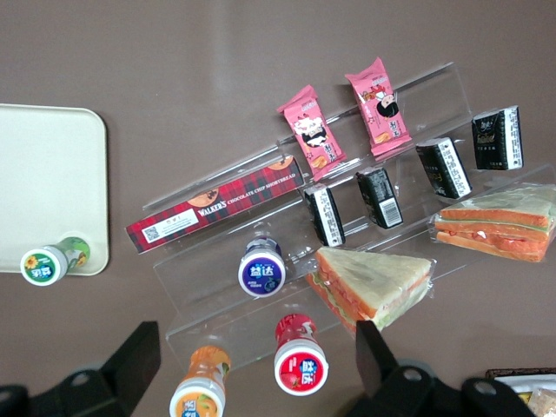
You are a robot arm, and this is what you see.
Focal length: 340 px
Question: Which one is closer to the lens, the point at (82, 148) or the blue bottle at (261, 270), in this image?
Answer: blue bottle at (261, 270)

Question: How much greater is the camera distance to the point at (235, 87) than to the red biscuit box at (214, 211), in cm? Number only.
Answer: 8.4

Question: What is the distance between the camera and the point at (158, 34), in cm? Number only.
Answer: 50.2

